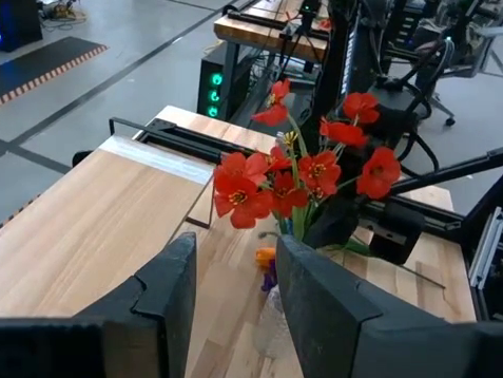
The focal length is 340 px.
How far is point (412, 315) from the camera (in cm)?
6.0
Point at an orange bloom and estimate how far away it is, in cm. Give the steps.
Pixel: (361, 104)
Opposite edges: (343, 108), (374, 108)
Span in the image = 374 − 343 = 31 px
Physical span ≈ 3.2 cm
Depth = focal length × physical span ÷ span in the image = 340 × 3.2 ÷ 31 = 35.1 cm
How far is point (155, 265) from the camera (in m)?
0.081
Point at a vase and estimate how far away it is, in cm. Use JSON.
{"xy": [274, 346], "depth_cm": 50.3}
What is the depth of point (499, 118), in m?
2.939
